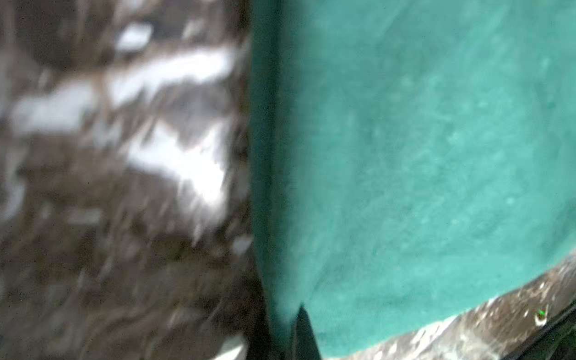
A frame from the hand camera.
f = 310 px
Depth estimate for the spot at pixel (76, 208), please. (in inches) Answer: 2.2 in
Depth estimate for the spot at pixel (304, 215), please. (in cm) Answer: 8.4 cm
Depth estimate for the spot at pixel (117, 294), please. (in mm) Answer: 69 mm
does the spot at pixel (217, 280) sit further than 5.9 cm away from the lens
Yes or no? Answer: Yes
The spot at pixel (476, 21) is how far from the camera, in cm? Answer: 6.8 cm
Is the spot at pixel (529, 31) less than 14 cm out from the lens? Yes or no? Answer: Yes
